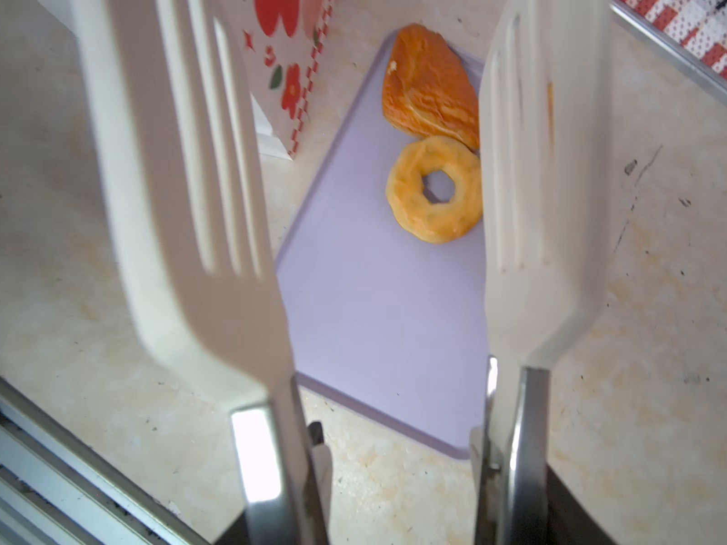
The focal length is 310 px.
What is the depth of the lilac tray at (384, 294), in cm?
31.3
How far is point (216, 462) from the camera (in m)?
0.29
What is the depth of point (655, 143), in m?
0.37
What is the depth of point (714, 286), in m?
0.35
